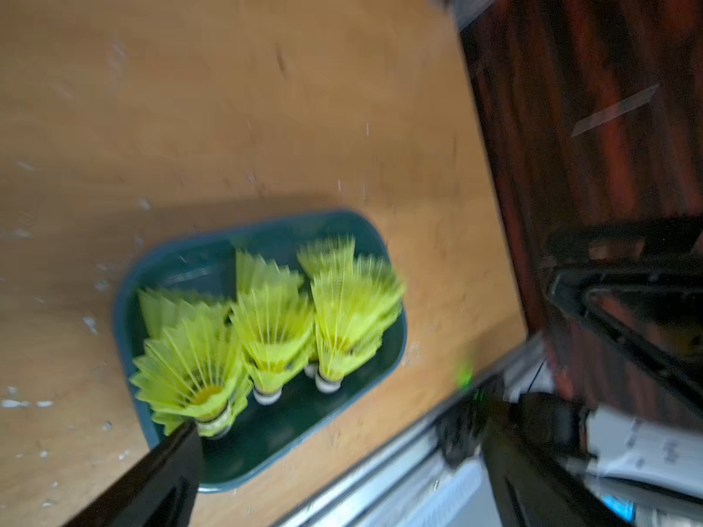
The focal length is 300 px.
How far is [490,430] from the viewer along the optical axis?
0.315 ft

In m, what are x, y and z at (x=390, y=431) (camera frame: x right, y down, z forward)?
(0.049, 0.201, 0.381)

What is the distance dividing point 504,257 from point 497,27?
471mm

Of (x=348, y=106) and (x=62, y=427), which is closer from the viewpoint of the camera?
(x=62, y=427)

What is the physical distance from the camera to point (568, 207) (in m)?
0.61

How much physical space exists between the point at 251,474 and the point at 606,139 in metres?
0.73

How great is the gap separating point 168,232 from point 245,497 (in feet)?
0.77

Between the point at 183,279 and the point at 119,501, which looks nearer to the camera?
the point at 119,501

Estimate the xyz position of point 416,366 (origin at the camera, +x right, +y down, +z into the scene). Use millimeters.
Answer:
(93, 140, 431)

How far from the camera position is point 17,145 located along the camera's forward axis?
0.20 metres

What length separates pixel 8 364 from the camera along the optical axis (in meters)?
0.18

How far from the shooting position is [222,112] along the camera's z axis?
30.9 centimetres

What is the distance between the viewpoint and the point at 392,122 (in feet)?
1.61

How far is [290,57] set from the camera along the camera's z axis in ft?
1.25

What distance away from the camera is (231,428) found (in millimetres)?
255

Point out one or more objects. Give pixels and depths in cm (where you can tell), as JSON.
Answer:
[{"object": "shuttlecocks", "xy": [271, 320], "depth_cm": 24.9}, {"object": "box", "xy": [124, 292]}]

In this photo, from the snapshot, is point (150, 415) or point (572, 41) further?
point (572, 41)

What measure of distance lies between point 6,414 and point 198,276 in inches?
5.65
